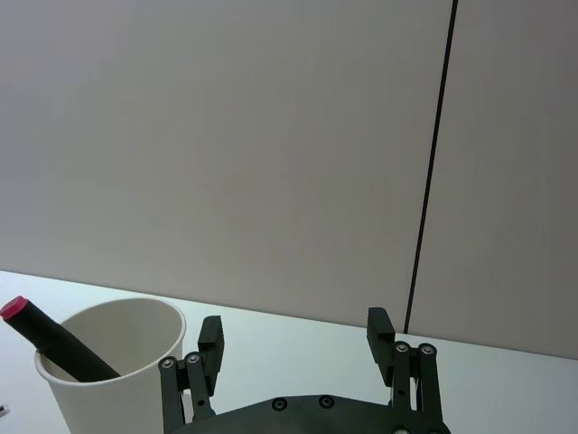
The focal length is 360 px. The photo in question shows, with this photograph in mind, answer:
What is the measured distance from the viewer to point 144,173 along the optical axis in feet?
1.386

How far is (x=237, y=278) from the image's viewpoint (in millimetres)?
447

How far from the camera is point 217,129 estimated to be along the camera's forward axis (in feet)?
1.244

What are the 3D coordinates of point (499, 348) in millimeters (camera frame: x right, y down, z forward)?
(237, 146, 393)

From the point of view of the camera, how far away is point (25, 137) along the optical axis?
445 millimetres

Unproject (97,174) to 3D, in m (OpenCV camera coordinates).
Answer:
(-0.235, -0.053, 0.440)

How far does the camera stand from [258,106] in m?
0.358

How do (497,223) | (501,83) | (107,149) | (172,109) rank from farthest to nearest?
(107,149), (172,109), (497,223), (501,83)

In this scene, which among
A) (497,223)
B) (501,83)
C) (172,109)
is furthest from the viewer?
(172,109)

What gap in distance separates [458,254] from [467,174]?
0.085 m

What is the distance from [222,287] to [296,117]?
0.235 meters

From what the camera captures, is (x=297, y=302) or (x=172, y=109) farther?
(x=297, y=302)

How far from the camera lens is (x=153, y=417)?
0.729ft

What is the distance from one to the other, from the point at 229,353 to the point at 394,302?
0.192 metres

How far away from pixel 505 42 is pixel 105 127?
1.350 feet

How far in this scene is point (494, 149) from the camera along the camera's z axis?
1.050 ft

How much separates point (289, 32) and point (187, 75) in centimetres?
11.5

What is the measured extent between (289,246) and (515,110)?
0.838ft

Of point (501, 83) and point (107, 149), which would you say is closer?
point (501, 83)

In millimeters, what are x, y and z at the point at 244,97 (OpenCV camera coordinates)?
(-43, -121, 359)

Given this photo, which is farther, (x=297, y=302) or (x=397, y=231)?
(x=297, y=302)

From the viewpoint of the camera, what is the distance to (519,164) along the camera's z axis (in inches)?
12.56

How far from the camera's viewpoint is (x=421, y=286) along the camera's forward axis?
39.0 cm
